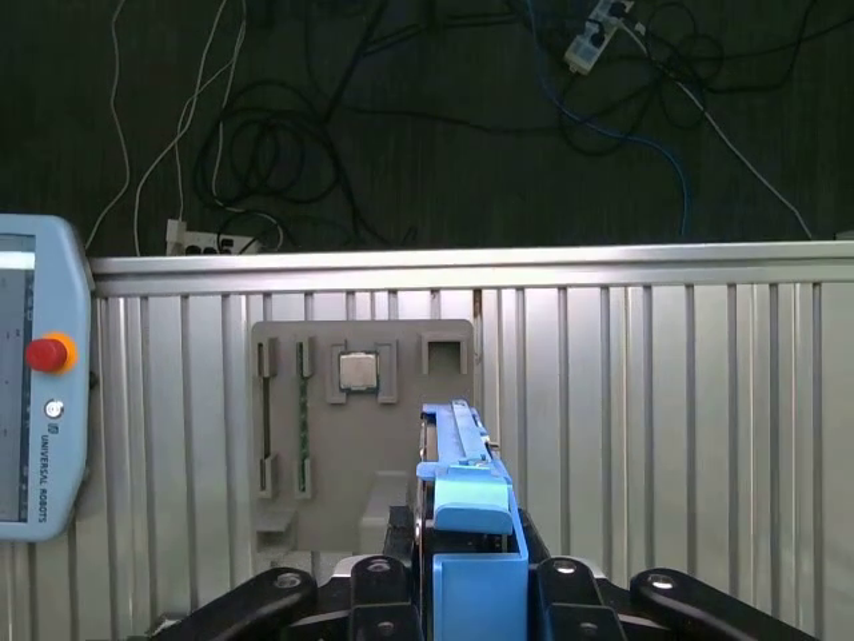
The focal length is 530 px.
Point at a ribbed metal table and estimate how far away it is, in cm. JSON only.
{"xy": [669, 399], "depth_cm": 49.7}
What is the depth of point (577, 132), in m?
1.32
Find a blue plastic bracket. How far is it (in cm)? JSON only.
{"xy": [469, 514], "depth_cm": 11.9}
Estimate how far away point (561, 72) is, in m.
1.31
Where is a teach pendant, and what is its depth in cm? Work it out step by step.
Pixel: (35, 374)
Endpoints: (46, 215), (46, 540)
Size in the image = 540 − 215 = 325 px
Real size ≈ 29.3 cm
Depth = focal length × real size / size in the image = 530 × 29.3 / 325 = 47.8 cm
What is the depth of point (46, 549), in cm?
50.9
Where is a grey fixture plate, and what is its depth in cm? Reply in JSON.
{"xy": [359, 441], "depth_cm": 49.4}
